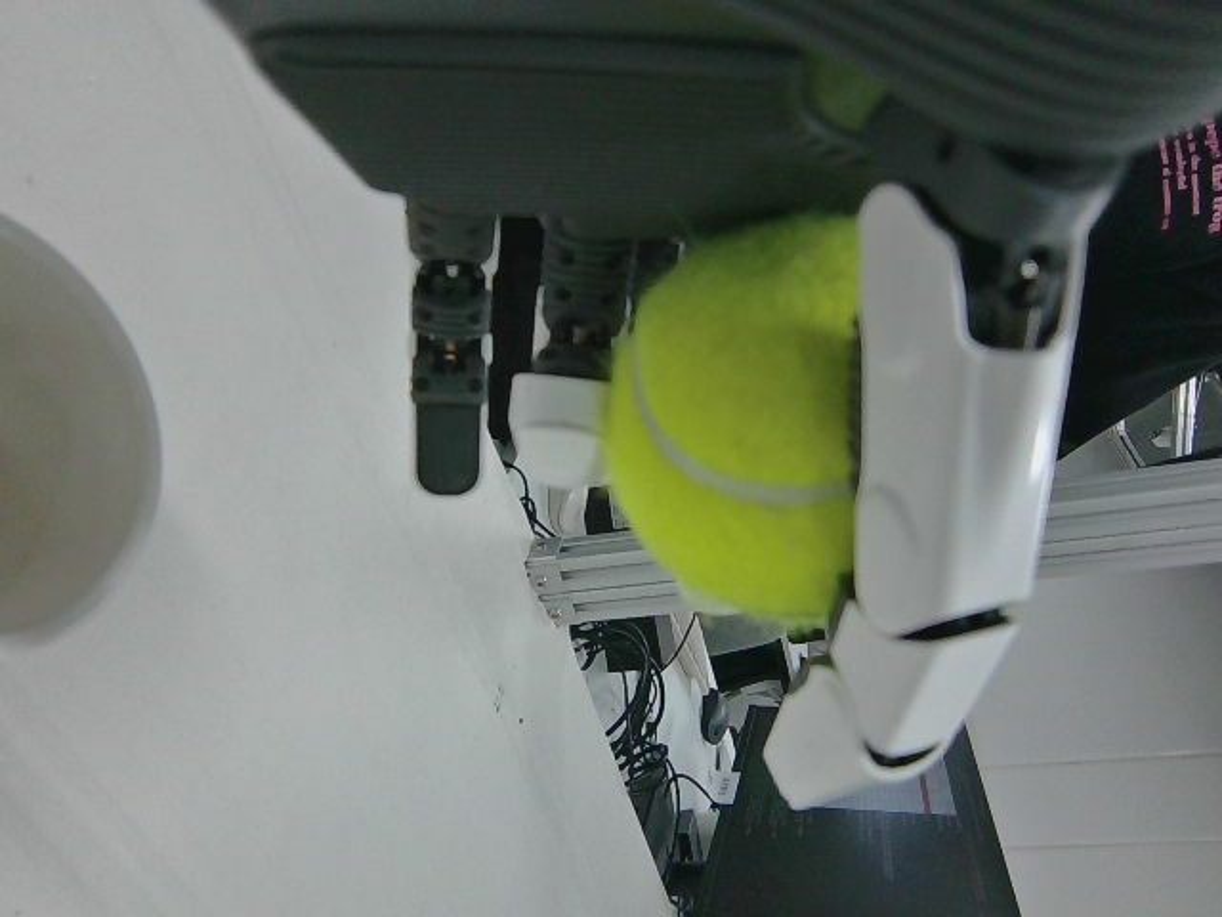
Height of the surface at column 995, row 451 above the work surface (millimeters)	270
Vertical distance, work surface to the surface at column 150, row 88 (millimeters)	0
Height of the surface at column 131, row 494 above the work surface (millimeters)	83
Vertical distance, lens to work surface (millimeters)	259
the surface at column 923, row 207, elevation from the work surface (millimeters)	267
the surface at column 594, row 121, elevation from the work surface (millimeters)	238
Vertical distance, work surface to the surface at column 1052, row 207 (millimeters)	276
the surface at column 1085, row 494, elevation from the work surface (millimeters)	383
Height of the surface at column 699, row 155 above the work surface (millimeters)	247
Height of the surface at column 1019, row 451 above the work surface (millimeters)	272
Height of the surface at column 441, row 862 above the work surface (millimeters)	0
